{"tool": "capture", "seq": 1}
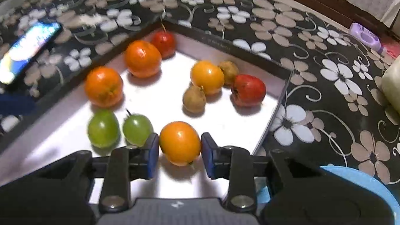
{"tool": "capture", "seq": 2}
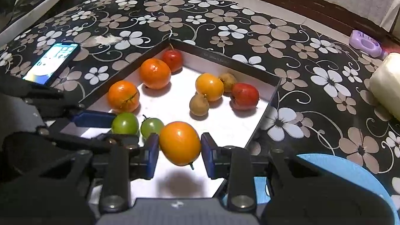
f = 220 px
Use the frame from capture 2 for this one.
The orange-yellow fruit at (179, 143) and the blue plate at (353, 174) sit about 18.0 centimetres from each other.
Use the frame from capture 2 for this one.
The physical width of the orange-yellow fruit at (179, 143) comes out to 2.6 centimetres.
